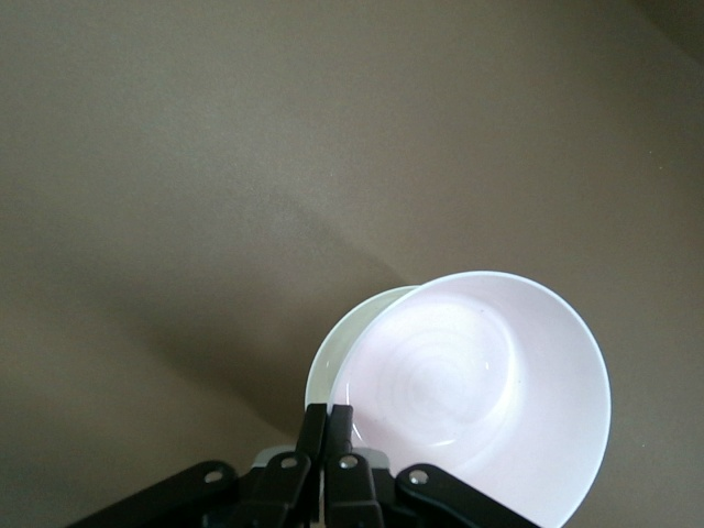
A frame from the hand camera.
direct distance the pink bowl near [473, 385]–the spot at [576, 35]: 238 mm
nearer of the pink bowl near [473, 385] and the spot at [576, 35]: the pink bowl near [473, 385]
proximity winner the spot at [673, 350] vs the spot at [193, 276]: the spot at [193, 276]
